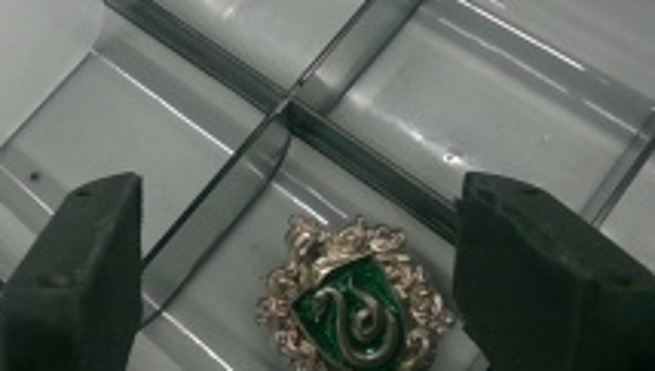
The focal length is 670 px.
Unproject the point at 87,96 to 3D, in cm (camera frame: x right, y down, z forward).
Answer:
(-6.0, -2.2, 15.9)

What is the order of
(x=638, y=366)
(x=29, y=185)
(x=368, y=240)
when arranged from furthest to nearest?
(x=29, y=185) > (x=368, y=240) > (x=638, y=366)

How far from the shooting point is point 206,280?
0.14 metres

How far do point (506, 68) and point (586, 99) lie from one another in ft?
0.06

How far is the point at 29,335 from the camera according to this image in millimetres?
60

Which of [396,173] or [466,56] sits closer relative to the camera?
[396,173]

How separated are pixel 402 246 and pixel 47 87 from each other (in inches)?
3.72

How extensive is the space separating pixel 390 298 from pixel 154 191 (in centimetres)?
5.9

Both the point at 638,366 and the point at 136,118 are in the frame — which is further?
the point at 136,118

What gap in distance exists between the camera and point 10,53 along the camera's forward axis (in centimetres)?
14.0

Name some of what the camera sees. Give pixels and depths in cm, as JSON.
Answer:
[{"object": "green-and-silver badge", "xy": [353, 311], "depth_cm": 12.9}]

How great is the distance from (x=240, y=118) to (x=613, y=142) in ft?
0.27

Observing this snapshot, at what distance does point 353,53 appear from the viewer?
14.4 cm

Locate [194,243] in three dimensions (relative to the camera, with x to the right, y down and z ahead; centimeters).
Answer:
(-2.7, 1.2, 13.3)

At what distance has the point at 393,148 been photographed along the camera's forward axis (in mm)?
151

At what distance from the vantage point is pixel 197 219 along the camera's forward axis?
0.13m

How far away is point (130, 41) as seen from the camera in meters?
0.16

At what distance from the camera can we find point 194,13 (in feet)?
0.55
